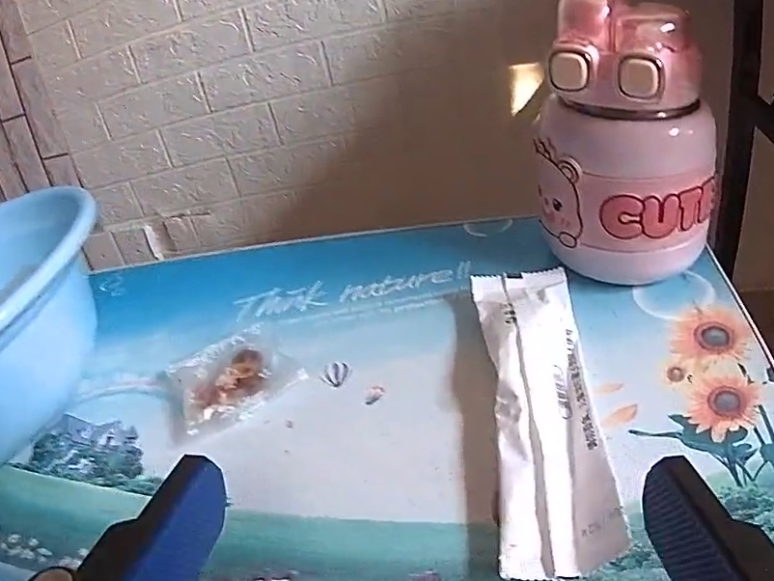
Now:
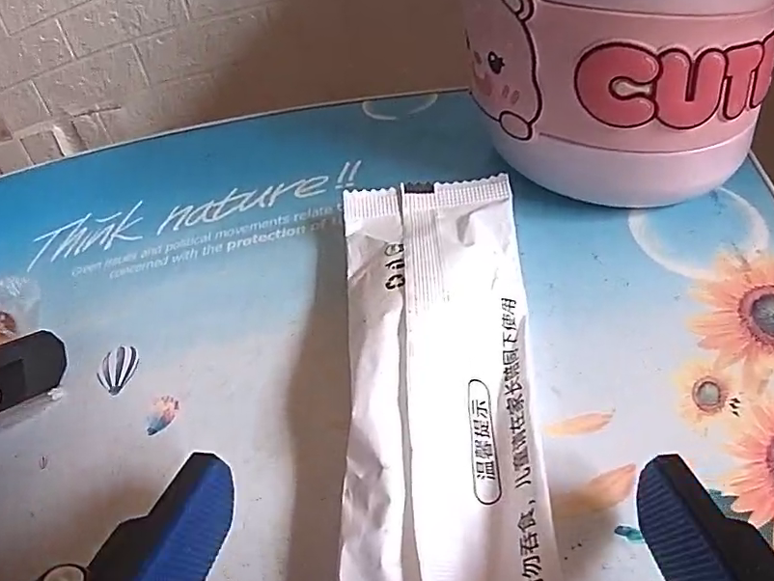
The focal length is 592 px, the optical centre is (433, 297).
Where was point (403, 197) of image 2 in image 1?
[506, 280]
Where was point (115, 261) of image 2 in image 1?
[313, 317]
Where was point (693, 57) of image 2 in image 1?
[661, 199]
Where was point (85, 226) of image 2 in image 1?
[277, 296]
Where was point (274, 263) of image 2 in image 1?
[428, 318]
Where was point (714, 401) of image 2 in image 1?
[678, 376]
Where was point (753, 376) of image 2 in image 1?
[700, 365]
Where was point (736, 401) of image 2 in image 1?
[690, 376]
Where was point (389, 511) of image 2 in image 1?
[521, 414]
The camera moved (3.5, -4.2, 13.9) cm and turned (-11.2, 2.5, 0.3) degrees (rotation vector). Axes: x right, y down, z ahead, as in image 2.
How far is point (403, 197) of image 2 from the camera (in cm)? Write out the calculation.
In image 1: (506, 280)
Lens distortion: small
With the camera's turn undone = (506, 280) rotated by (11.2, -2.5, -0.3) degrees = (481, 162)
Parallax in x = 481 - 403 = 78 px
Pixels from centre = 481 - 433 = 48 px
Depth = (focal length × move right - pixels from centre × move ahead) / parallax = (592 × 3.5 - 48 × 13.9) / 78 = (2072 - 667.2) / 78 = 1404.8 / 78 = 18.0 cm
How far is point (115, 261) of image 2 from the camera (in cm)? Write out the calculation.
In image 1: (313, 317)
Lens distortion: too large to triangulate
Depth by eye ≈ 20.7 cm
